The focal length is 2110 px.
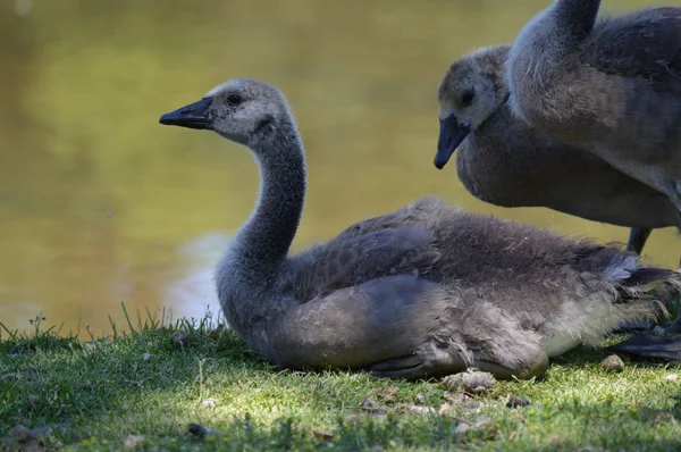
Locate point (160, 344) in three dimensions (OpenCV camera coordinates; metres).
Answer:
(-1.00, 0.66, 11.80)

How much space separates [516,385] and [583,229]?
1091 cm

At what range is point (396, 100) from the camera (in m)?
28.6

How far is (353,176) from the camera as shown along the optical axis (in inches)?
942

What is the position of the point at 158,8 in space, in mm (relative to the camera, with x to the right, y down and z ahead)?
(-3453, -4120, 40062)

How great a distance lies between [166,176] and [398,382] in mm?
14179

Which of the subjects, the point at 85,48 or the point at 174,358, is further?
the point at 85,48

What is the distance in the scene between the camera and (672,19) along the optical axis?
12.0 metres

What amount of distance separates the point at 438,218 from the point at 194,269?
8.64m

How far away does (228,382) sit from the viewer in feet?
35.0

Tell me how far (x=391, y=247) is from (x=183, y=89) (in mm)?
18684

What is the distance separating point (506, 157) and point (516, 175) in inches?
5.5

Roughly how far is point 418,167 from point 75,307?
7.14m

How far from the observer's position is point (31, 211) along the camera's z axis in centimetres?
2234

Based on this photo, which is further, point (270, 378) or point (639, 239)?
point (639, 239)

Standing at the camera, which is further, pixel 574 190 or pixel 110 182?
pixel 110 182

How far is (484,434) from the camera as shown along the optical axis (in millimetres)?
8641

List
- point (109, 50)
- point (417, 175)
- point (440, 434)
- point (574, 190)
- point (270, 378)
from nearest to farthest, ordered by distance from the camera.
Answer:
point (440, 434) → point (270, 378) → point (574, 190) → point (417, 175) → point (109, 50)

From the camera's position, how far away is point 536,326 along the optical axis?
10773 mm

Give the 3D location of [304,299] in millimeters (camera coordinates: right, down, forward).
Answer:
(-188, 384, 11094)

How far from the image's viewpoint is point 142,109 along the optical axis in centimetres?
2852

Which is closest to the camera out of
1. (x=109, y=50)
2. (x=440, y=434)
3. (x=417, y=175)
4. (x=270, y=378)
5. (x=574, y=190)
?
(x=440, y=434)

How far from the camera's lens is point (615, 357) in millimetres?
11180
